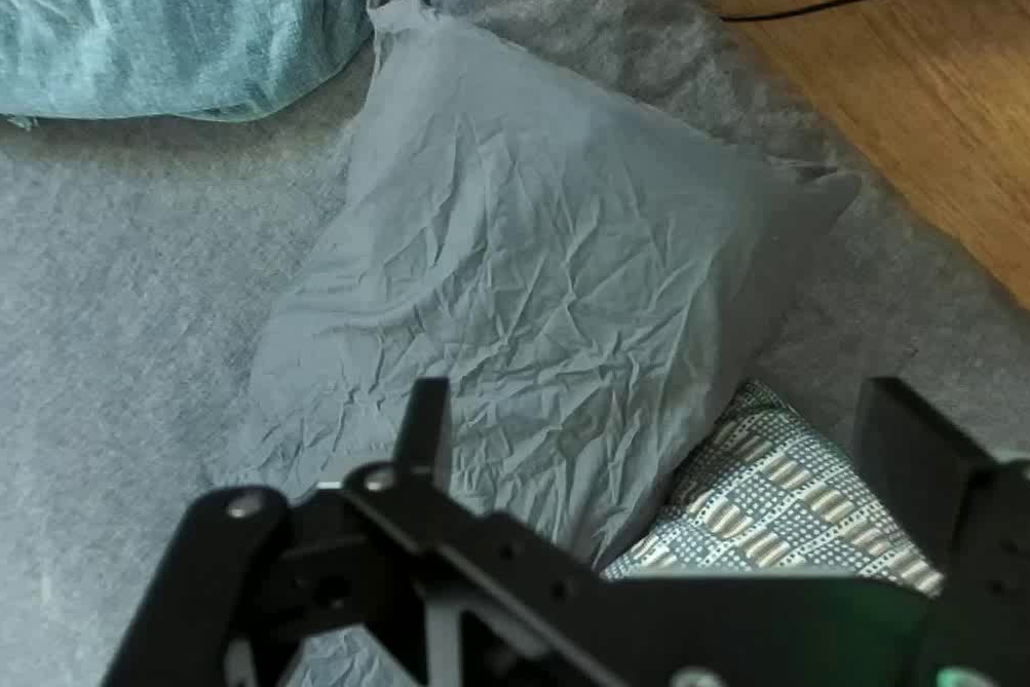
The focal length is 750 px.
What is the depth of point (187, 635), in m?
0.084
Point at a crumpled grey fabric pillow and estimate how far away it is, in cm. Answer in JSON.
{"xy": [530, 276], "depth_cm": 59.8}
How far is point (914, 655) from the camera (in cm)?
7.4
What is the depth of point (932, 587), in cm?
51.1
